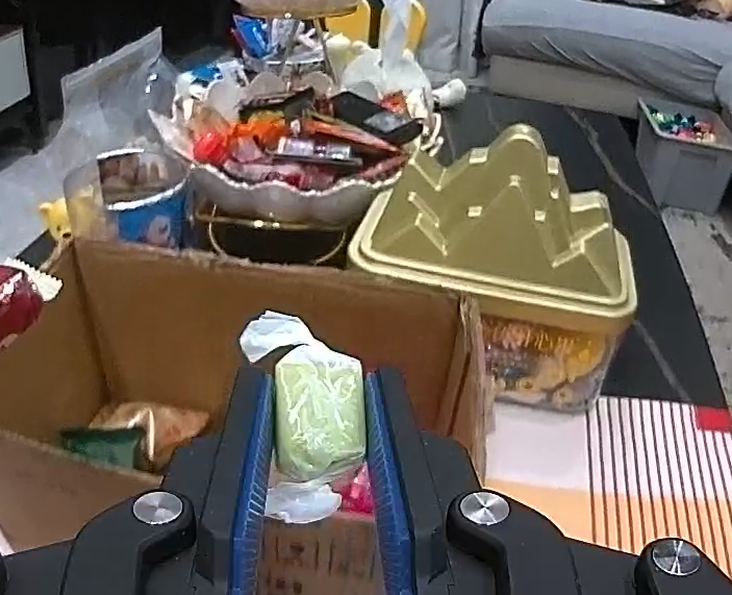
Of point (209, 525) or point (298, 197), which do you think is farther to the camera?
point (298, 197)

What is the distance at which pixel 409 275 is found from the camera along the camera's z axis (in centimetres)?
43.6

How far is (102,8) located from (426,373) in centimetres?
202.4

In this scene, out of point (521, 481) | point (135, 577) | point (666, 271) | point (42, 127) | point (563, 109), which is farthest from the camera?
point (42, 127)

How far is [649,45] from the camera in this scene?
166.5cm

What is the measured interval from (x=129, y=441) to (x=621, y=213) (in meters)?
0.630

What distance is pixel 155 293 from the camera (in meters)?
0.361

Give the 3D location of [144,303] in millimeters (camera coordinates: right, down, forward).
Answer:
(-131, 6, 367)

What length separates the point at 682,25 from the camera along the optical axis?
1.737 metres

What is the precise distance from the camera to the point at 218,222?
0.553 metres

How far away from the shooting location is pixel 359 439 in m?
0.115

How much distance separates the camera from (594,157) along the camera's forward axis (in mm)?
887

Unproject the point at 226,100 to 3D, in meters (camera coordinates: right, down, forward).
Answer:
(-0.156, -0.219, 0.684)

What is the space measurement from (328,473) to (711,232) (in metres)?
1.724

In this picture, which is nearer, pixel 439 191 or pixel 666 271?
pixel 439 191

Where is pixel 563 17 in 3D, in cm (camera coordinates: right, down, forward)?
(61.3, -82.3, 174.1)

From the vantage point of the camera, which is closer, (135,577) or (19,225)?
(135,577)

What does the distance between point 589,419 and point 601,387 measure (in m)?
0.040

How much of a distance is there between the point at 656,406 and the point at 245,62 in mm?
771

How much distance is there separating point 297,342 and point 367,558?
0.458ft

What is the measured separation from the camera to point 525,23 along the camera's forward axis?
5.757 feet

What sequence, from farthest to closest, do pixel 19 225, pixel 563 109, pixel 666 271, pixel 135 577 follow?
pixel 19 225
pixel 563 109
pixel 666 271
pixel 135 577

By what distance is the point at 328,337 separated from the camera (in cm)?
36.3
